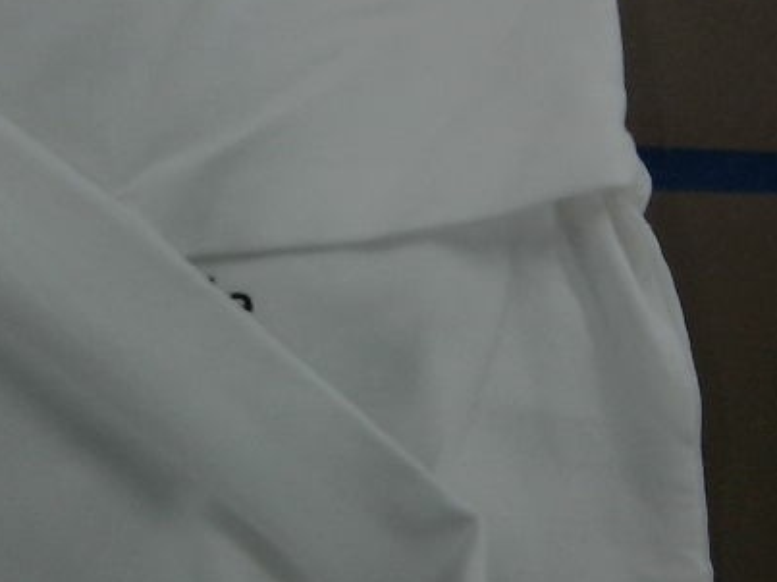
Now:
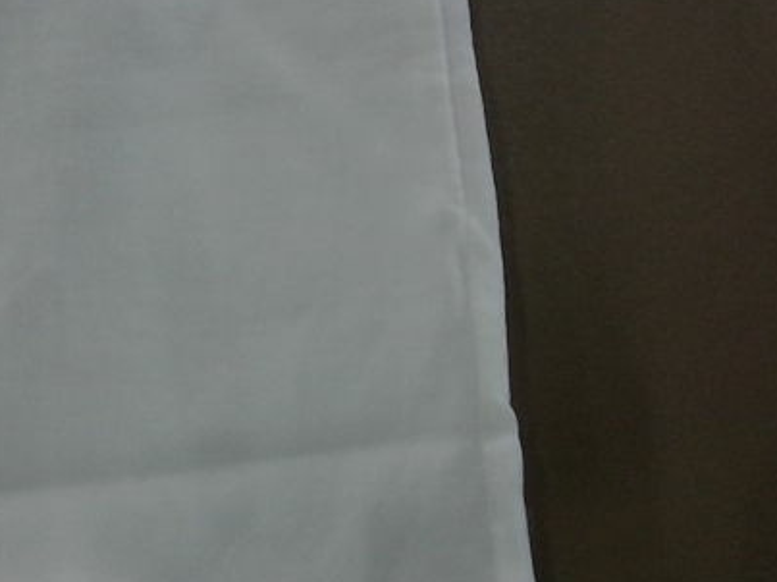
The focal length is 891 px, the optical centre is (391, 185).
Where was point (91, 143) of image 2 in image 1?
out of view
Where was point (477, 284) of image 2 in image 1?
out of view
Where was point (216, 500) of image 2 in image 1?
out of view
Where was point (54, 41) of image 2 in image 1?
out of view
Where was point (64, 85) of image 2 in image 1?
out of view
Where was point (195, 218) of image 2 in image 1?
out of view
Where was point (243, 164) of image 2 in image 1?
out of view
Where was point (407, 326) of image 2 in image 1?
out of view
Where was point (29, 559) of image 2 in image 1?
out of view
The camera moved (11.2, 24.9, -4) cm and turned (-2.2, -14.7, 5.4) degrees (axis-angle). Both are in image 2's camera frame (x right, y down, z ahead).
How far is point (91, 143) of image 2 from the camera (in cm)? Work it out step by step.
In image 1: out of view, so can't triangulate
Depth: about 17.3 cm
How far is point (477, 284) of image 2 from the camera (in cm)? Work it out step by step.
In image 1: out of view, so can't triangulate
Depth: about 17.0 cm
